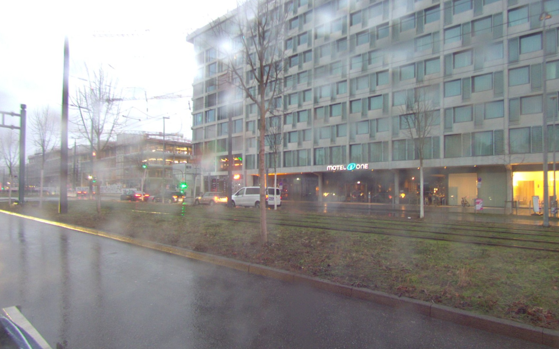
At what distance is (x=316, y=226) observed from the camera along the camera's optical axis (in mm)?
11465

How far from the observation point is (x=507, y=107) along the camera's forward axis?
30774mm

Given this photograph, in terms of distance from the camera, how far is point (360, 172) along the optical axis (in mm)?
43240

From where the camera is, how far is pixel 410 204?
36785 millimetres

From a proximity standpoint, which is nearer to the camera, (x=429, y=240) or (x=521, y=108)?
(x=429, y=240)

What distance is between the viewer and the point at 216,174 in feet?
211

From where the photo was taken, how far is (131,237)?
892 cm

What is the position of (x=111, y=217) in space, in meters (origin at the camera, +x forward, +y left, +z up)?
(16.04, 8.15, -2.05)

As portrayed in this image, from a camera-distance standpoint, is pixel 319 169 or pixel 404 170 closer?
pixel 404 170

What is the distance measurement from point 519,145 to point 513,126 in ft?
5.82

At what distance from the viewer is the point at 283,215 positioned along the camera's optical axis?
17.1 metres

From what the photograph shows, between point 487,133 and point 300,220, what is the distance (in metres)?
27.0

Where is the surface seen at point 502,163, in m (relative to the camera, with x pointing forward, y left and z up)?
(30.77, -21.25, 1.04)

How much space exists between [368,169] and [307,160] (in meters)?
9.91

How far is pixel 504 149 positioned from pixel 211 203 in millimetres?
28416

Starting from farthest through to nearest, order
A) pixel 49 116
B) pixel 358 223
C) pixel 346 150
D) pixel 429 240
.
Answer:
pixel 346 150 → pixel 49 116 → pixel 358 223 → pixel 429 240

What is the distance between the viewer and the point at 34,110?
2111 cm

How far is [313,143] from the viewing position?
151 feet

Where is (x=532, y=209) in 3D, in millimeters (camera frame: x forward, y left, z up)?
(30769, -24302, -3205)

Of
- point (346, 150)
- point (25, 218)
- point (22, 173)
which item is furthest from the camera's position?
point (346, 150)

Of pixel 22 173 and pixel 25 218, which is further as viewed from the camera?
pixel 22 173

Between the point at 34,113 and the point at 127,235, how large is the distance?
17.1 m

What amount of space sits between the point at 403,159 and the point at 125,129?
30923mm
